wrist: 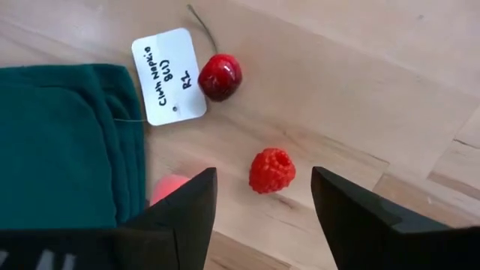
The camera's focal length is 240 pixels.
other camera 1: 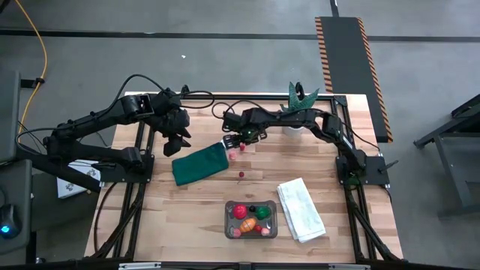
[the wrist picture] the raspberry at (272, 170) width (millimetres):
25
